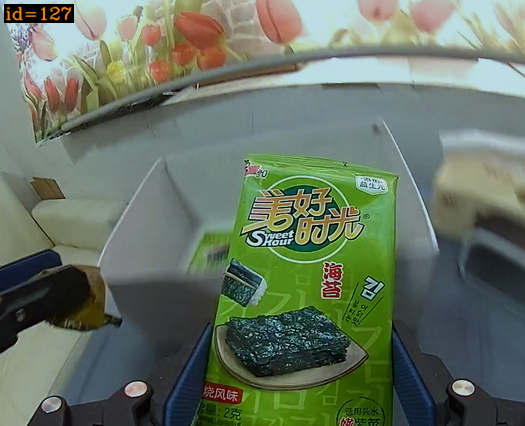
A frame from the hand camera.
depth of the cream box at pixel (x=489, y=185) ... 26.0 cm
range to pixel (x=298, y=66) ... 52.6 cm
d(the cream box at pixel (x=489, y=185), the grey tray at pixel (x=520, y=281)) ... 10.6 cm
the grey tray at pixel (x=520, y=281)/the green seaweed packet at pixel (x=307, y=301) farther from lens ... The grey tray
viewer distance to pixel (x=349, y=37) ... 38.5 cm
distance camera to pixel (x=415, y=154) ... 46.2 cm
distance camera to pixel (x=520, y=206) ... 23.3 cm
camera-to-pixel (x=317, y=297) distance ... 11.0 cm
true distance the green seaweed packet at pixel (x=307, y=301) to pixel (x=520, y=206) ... 27.4 cm
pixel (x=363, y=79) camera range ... 43.5 cm
